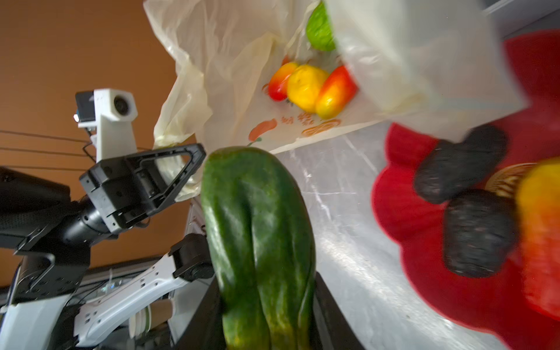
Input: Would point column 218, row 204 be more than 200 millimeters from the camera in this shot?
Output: No.
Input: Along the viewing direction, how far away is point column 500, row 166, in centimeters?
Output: Somewhere near 20.1 centimeters.
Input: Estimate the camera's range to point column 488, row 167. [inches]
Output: The depth is 7.1 inches.
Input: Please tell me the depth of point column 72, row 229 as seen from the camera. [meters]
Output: 0.231 meters or so.
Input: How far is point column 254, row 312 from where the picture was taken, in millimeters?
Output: 69 millimeters or so.
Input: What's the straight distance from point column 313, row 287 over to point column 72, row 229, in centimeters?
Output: Close to 29.8 centimeters.
